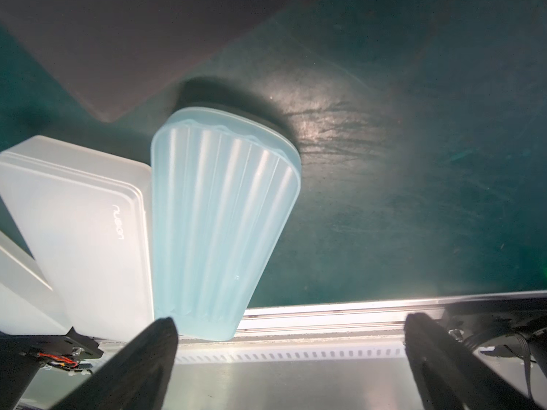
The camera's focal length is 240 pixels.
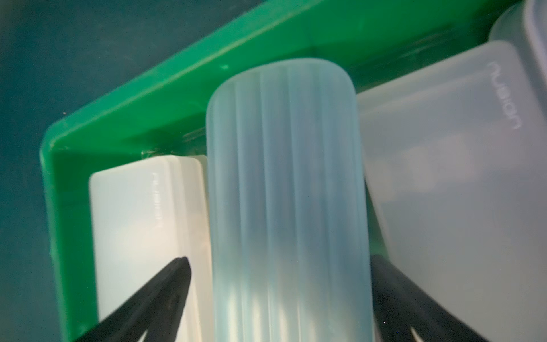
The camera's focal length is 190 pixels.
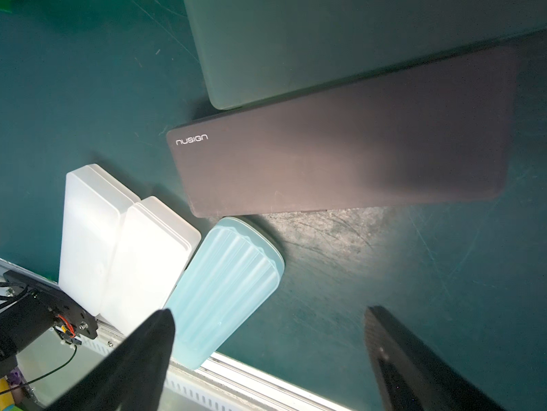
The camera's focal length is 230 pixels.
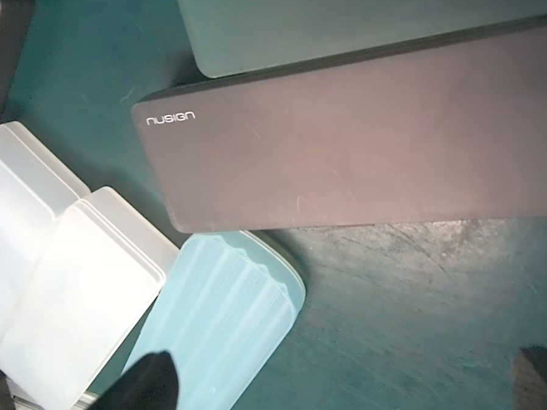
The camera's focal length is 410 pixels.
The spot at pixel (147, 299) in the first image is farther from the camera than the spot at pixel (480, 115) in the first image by eight centimetres.
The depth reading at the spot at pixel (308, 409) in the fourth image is twenty-nine centimetres.
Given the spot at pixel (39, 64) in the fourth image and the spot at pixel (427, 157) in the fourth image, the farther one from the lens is the spot at pixel (39, 64) in the fourth image.
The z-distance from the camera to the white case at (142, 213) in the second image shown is eleven centimetres.
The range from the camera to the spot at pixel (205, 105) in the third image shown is seventeen centimetres.
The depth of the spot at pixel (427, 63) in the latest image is fourteen centimetres.
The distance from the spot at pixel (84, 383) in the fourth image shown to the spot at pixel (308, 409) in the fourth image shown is sixteen centimetres.
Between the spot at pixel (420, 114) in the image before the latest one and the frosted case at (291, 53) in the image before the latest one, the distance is seven centimetres.
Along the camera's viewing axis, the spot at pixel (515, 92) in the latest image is thirteen centimetres out.
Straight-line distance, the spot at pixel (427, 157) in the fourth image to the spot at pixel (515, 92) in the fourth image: four centimetres.
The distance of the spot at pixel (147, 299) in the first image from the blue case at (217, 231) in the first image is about nine centimetres.
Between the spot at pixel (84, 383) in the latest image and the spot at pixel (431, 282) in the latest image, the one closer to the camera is the spot at pixel (431, 282) in the latest image.
